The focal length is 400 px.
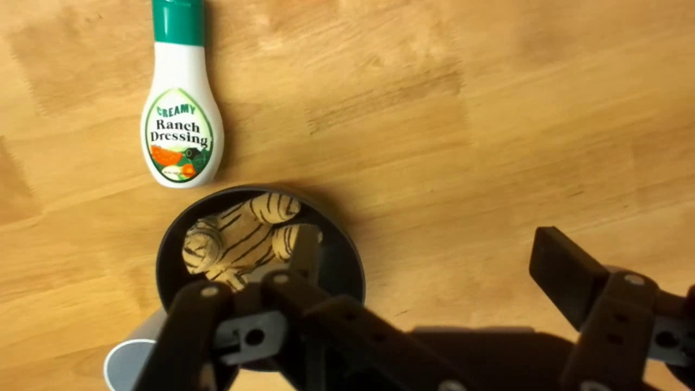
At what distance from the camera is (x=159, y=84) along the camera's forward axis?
302 millimetres

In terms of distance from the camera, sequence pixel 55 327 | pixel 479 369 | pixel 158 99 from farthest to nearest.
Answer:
pixel 55 327 → pixel 158 99 → pixel 479 369

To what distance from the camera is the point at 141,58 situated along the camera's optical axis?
333 mm

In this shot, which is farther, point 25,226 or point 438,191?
point 25,226

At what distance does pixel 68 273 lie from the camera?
407mm

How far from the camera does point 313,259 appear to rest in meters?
0.131

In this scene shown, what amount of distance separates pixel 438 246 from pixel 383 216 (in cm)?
6.1

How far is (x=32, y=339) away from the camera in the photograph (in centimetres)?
43.8

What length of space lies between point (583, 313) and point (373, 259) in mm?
267

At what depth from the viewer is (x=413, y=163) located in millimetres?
355

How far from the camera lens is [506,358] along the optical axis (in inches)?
3.41

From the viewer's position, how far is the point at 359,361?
0.080 metres

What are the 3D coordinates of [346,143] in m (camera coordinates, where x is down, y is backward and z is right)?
(-0.048, -0.351, -0.002)

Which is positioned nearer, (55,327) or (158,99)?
(158,99)

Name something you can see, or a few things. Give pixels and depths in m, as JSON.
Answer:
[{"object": "stuffed animal", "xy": [241, 233], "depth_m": 0.328}, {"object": "bowl", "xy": [342, 266], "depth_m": 0.366}, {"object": "green cap", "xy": [178, 23], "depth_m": 0.289}, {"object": "light grey cup", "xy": [127, 365], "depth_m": 0.355}]

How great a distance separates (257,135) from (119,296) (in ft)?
0.761

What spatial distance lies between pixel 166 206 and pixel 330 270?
0.167 metres

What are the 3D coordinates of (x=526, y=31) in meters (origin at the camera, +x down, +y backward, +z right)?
(-0.131, -0.314, 0.140)
